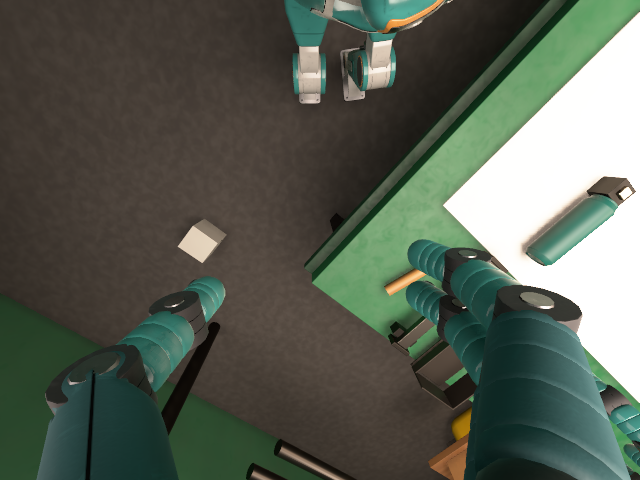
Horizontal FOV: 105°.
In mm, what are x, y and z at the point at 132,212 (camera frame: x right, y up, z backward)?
(-978, 143, -1295)

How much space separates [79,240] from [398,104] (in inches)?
70.48

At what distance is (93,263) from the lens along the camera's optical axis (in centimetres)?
138.0

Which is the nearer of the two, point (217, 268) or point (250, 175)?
point (250, 175)

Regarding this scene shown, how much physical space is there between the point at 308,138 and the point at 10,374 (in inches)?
73.03

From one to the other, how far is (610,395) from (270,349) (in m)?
1.627

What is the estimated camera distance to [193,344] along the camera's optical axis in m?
0.100

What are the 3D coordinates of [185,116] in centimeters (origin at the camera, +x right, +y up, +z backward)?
(-62.7, 57.6, -115.7)

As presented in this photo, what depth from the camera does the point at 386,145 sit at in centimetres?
122.8

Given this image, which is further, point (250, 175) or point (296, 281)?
point (296, 281)

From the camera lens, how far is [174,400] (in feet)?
3.461

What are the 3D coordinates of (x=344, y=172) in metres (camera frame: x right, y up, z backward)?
(0.125, 0.344, -1.264)

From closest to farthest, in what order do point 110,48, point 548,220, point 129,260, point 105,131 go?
point 548,220 < point 110,48 < point 105,131 < point 129,260

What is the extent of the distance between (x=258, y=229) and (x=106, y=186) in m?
0.776

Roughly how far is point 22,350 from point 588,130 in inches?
94.96

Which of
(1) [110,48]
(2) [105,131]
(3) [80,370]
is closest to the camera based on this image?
(3) [80,370]

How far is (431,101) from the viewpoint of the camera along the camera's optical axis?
1.170m

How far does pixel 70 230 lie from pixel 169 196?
0.577m

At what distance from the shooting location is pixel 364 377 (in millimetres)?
1722

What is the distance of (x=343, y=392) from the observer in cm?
176.2

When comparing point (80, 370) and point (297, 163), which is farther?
point (297, 163)

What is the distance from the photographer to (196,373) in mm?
1210

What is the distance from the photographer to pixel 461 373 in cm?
75.1
